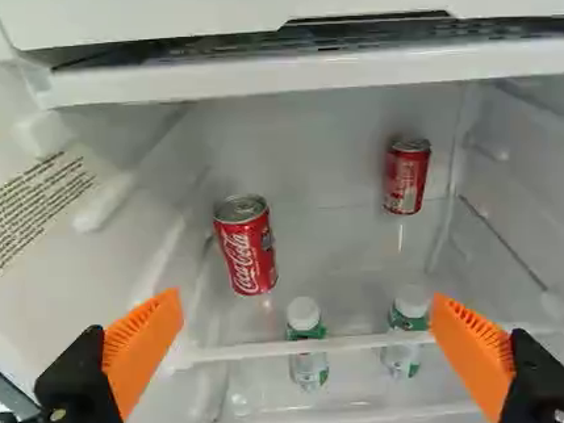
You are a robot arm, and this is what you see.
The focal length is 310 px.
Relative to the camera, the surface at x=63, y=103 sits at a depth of 7.2 inches.
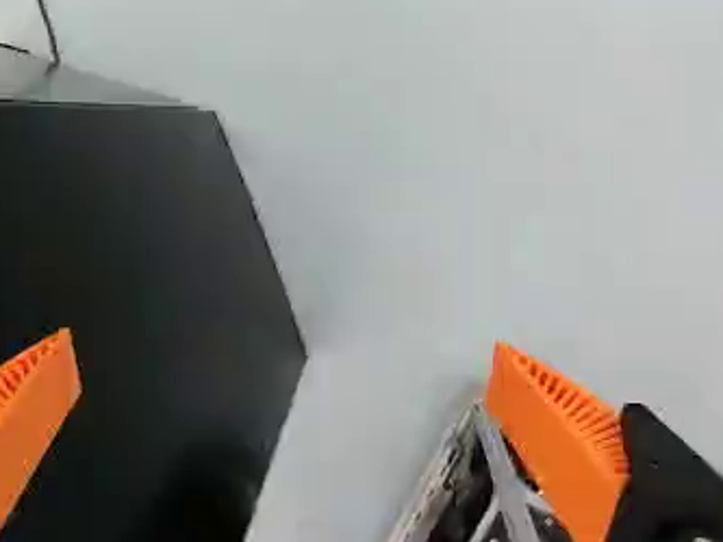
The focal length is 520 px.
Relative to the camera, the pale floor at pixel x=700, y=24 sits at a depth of 30.7 inches.
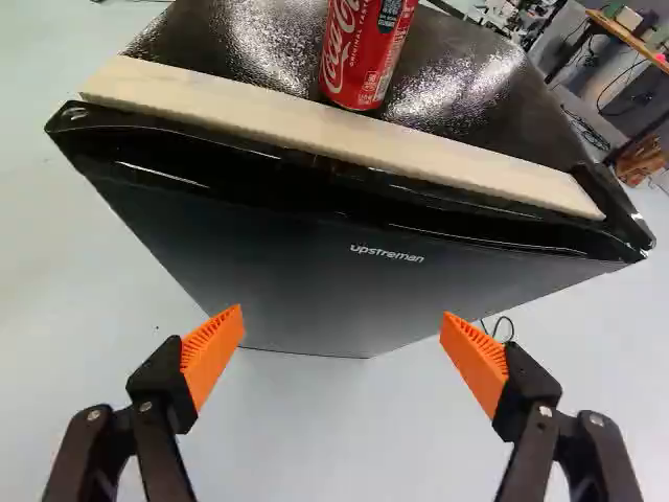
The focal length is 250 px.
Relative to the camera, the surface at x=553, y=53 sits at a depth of 90.1 inches.
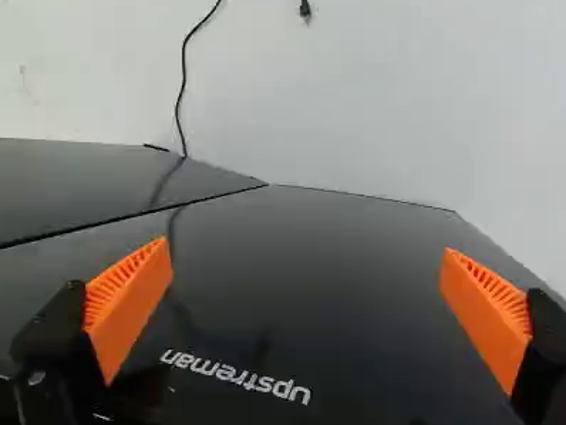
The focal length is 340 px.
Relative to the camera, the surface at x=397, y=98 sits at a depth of 31.9 inches.
